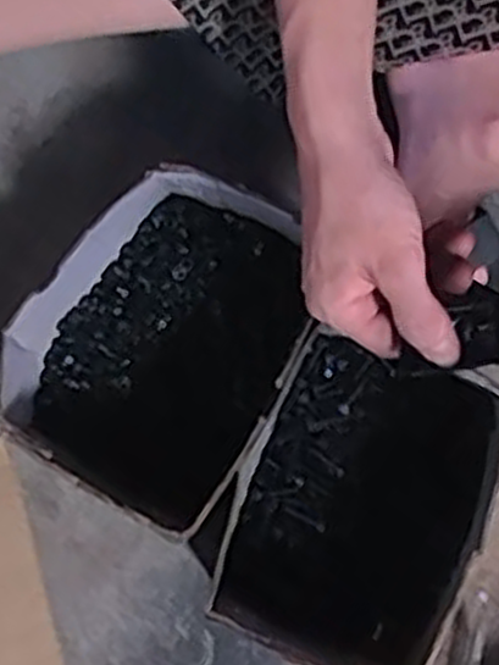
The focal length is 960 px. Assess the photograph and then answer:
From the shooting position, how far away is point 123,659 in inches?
26.76

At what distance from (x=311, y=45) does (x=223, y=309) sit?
0.263m

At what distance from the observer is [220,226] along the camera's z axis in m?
0.663

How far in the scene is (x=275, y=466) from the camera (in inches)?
26.10

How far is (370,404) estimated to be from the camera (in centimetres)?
66.3

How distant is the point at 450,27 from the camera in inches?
20.07

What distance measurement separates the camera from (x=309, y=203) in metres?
0.464

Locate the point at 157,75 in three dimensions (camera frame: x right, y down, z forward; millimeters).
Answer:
(-69, -193, 705)

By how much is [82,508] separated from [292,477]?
0.494 ft

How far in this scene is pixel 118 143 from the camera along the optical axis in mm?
713

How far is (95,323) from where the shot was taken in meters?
0.671

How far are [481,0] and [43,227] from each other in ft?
1.205

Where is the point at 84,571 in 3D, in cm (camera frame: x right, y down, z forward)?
(-11.2, 16.1, 68.4)

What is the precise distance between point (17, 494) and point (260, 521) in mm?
174

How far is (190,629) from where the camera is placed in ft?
2.216

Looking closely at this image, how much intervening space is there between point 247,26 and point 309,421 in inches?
10.82

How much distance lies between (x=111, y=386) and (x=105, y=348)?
0.027 metres

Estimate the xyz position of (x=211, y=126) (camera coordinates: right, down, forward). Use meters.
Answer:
(-0.028, -0.152, 0.696)
